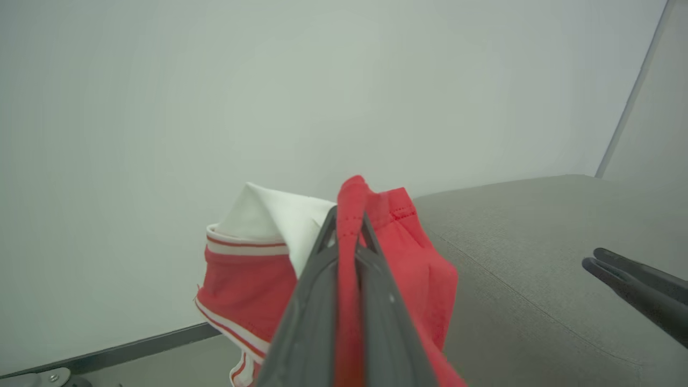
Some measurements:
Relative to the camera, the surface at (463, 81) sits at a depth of 0.678 meters.
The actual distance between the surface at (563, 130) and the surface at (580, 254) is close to 0.835 meters.
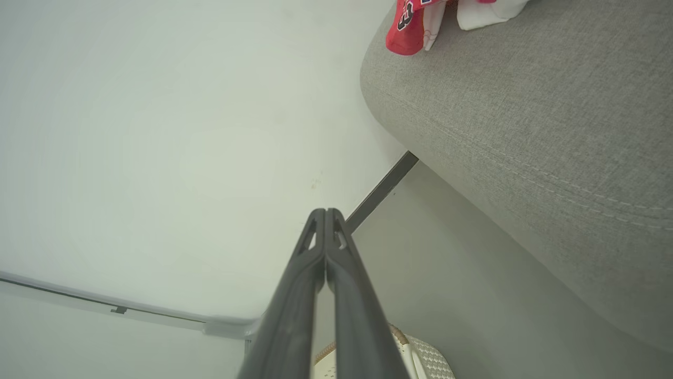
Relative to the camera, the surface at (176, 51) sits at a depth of 0.445 meters.
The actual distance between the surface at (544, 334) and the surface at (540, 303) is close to 0.045 meters.
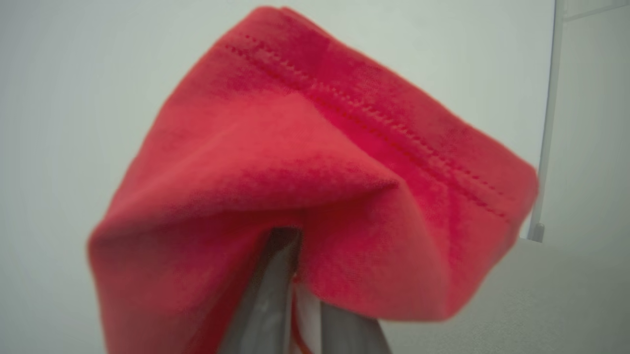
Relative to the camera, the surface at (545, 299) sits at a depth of 0.447 meters.
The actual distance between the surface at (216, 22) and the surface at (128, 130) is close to 0.213 meters.
